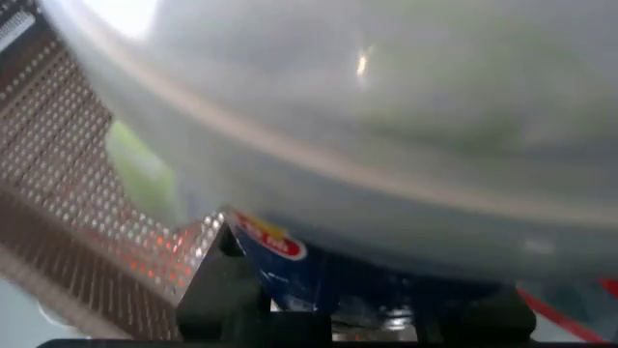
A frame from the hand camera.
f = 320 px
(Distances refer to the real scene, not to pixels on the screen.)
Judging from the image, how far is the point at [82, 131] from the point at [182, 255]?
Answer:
Roughly 19.4 cm.
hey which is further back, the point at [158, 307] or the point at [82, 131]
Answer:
The point at [82, 131].
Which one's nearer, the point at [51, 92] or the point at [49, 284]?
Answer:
The point at [49, 284].
